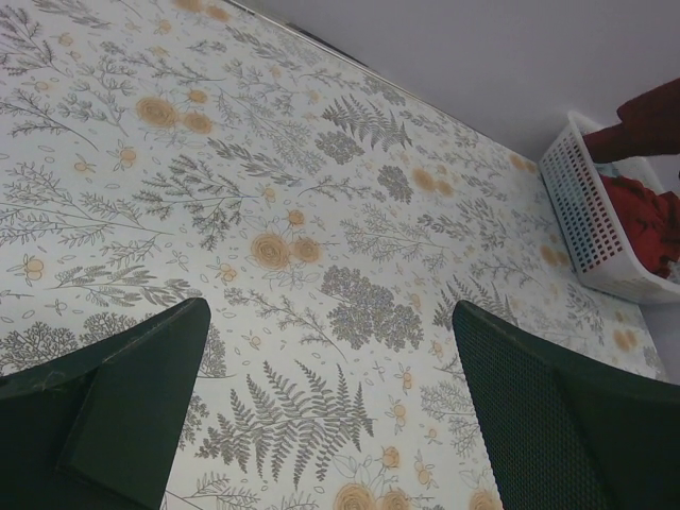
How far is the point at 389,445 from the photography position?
0.377 meters

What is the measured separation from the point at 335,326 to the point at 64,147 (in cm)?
28.7

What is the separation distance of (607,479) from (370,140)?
0.545m

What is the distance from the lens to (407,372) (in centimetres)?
42.5

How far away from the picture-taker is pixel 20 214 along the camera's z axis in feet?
1.017

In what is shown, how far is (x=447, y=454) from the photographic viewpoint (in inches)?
15.92

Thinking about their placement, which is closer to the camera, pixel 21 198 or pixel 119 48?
pixel 21 198

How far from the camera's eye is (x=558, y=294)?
0.640m

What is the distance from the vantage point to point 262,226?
417 millimetres

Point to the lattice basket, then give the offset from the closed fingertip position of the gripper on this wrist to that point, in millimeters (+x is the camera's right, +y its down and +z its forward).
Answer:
(582, 207), offset (420, -103, 538)

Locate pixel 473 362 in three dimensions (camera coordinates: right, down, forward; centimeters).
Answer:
(4.3, 3.2, 12.7)

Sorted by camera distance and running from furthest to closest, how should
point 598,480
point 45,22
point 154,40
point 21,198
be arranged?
1. point 154,40
2. point 45,22
3. point 21,198
4. point 598,480

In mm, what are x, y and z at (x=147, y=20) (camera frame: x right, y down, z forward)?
(-209, -270, 467)

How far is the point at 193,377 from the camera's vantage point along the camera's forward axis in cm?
13.7

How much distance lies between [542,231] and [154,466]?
73.1 centimetres

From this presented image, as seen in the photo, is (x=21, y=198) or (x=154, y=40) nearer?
(x=21, y=198)

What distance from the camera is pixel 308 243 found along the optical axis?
0.436m

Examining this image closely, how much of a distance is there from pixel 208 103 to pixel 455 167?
1.270ft
